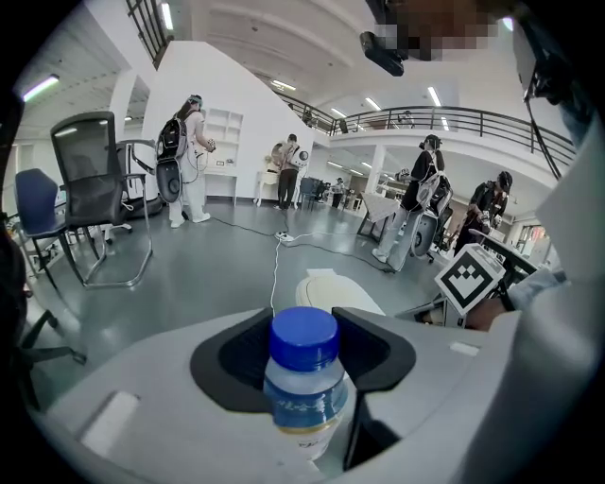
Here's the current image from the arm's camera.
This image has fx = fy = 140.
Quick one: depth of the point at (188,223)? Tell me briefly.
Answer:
1.54 m or so.
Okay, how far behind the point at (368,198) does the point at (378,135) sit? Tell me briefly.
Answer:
Approximately 1.25 m.
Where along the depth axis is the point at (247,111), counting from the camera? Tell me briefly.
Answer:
Maybe 2.30 m.
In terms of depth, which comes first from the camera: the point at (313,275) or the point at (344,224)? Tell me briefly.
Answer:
The point at (313,275) is closer to the camera.
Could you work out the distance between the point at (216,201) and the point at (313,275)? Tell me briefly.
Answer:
Around 3.10 m.
